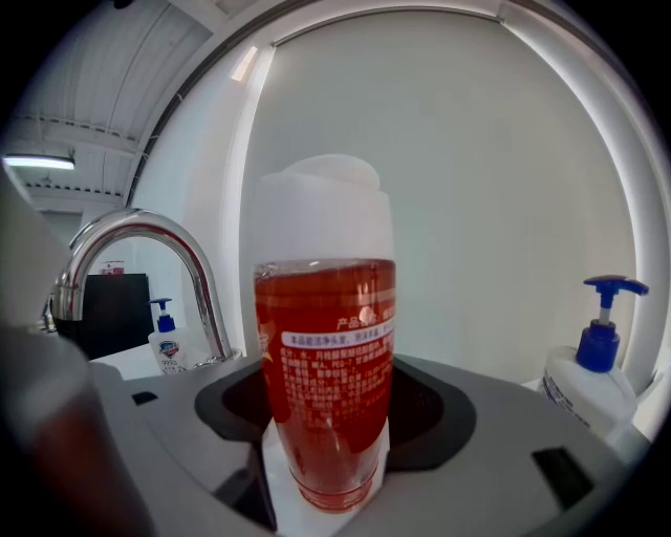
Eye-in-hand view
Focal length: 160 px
**Which is nearer to us in this shot, the spot at x=231, y=158 or the bottle @ x=327, y=367?
(A) the spot at x=231, y=158
(B) the bottle @ x=327, y=367**
B

**How far into the scene is the spot at x=323, y=278, counting from the camera?
(A) 18 millimetres
(B) 30 millimetres
(C) 51 millimetres
(D) 86 millimetres**
C

**What's the distance to the spot at x=337, y=142 from the camera position?
(A) 486 millimetres
(B) 312 millimetres**
B

